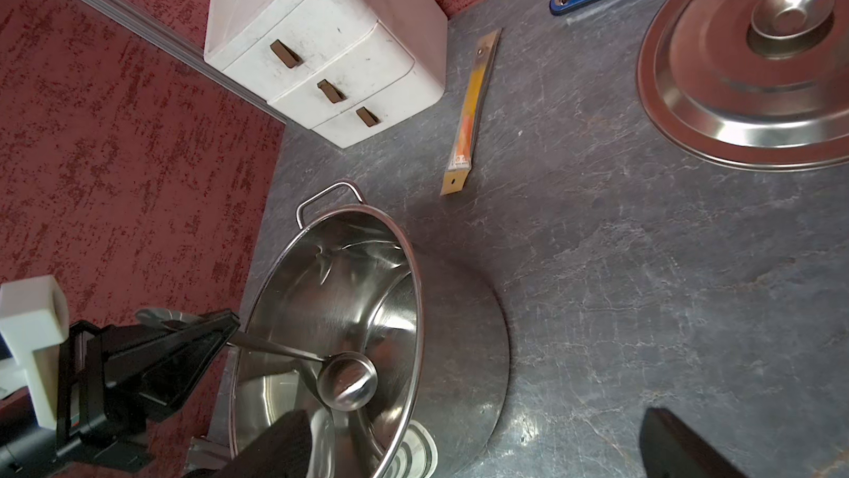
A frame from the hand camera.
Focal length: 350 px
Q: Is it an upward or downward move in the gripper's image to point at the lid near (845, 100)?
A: up
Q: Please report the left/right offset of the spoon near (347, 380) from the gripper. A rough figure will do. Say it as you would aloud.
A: left fifteen centimetres
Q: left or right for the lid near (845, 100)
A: right
